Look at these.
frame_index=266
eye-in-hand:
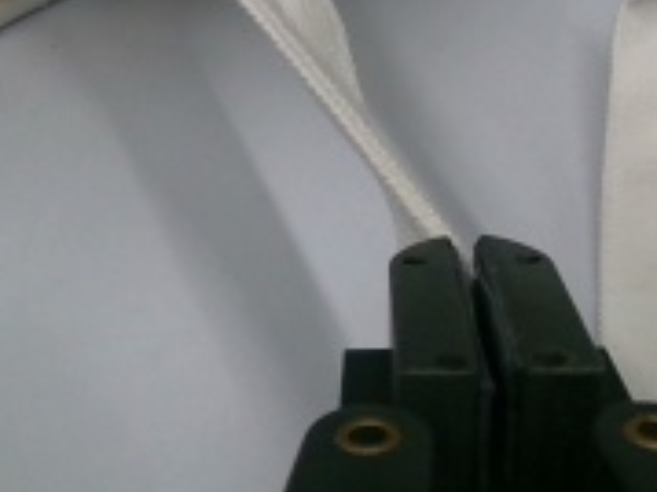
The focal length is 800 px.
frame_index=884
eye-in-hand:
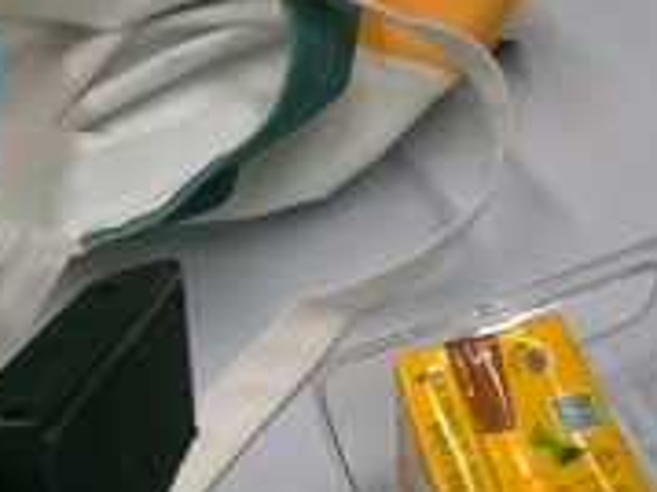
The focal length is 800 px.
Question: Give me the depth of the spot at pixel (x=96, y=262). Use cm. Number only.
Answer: 35.7

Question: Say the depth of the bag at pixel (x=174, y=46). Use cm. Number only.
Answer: 44.4

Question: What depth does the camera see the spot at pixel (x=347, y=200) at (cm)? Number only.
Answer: 37.4

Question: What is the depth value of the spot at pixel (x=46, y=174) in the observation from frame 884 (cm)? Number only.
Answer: 33.9

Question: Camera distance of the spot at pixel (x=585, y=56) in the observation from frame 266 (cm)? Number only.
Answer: 18.3

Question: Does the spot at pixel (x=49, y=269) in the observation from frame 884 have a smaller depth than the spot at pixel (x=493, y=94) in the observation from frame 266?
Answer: nope

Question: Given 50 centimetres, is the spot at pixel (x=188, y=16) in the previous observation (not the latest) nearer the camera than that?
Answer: yep

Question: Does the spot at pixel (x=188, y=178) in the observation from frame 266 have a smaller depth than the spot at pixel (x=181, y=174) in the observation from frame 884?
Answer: yep

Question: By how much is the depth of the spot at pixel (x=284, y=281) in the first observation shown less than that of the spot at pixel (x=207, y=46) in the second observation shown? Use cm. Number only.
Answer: 26.1

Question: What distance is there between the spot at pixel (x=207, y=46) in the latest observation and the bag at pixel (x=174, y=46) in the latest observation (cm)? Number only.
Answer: 2.3

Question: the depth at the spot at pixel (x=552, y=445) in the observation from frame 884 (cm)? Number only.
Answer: 15.4

